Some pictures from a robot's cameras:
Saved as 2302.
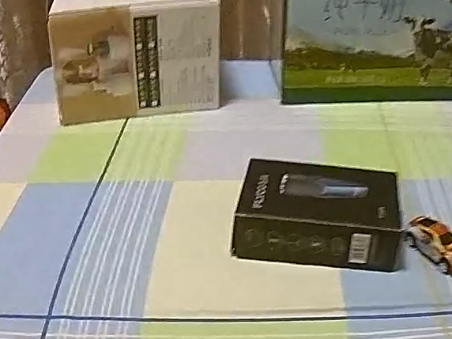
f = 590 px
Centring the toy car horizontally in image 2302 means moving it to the left.
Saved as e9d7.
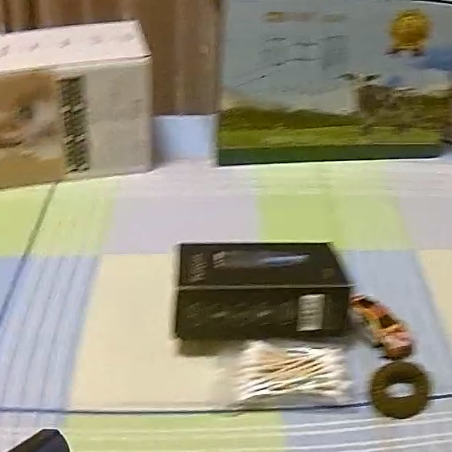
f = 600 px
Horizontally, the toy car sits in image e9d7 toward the right.
